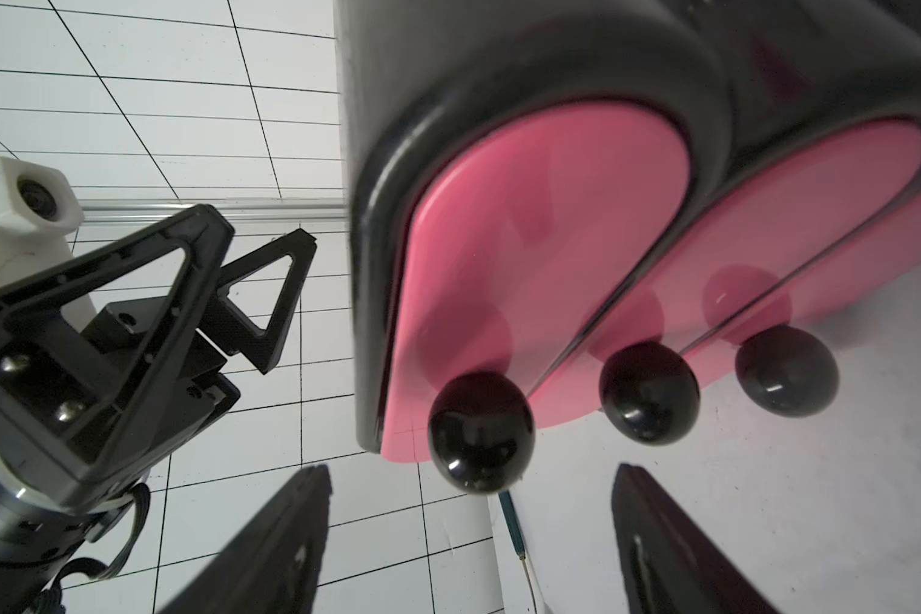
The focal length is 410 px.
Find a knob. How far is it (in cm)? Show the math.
Pixel: (480, 413)
Opposite edges: (429, 434), (533, 430)
Apparent size = sqrt((533 - 429)**2 + (434 - 430)**2) = 104 px
Actual size ~ 2.6 cm
Distance = focal length * actual size / apparent size = 410 * 2.6 / 104 = 10.2 cm
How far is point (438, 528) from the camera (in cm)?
59.3
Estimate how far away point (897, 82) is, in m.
0.066
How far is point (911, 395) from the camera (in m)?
0.143
